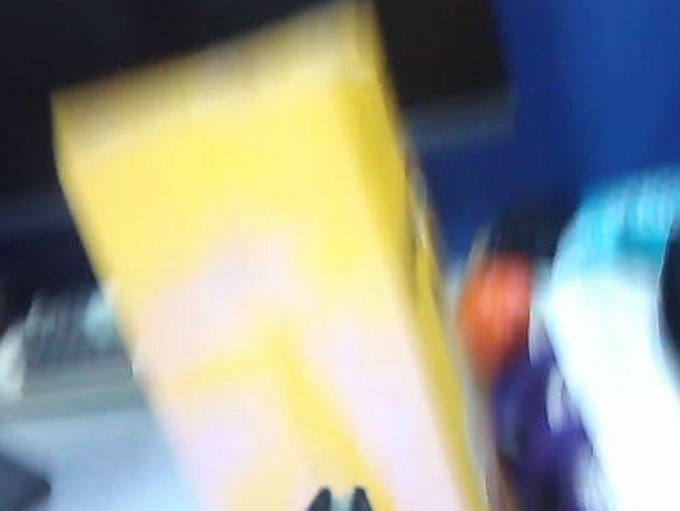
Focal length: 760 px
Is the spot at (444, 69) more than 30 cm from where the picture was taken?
yes
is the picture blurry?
yes, very blurry
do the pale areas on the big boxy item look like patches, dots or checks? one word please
patches
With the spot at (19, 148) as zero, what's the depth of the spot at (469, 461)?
roughly -41.7 cm
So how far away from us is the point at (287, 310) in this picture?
roughly 24.4 cm
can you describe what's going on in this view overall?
a large yellow boxy item with pale patches fills much of a very blurry view, tilted to one side. to its right are blurry orange, purple, and white and teal things, with a blue area above them. the upper left is very dark, and there's a pale surface at the lower left.
